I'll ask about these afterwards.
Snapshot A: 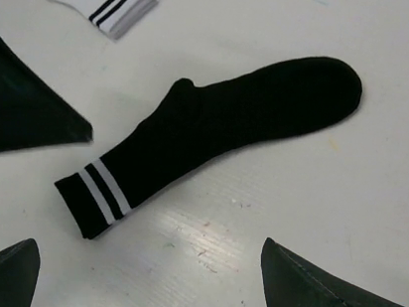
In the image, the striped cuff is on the left.
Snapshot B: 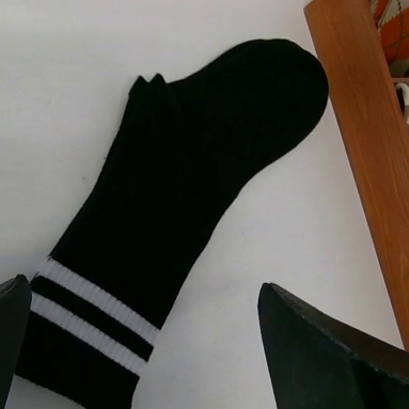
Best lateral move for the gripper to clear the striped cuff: right.
